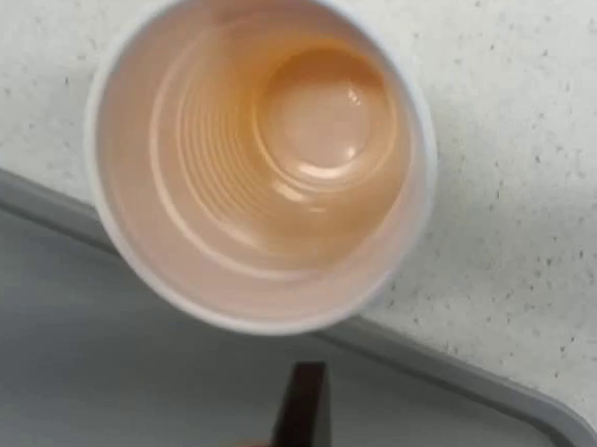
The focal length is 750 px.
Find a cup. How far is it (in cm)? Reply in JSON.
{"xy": [262, 155], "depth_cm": 30.6}
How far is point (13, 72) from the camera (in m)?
0.310
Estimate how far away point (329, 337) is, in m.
0.334
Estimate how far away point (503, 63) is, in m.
0.294
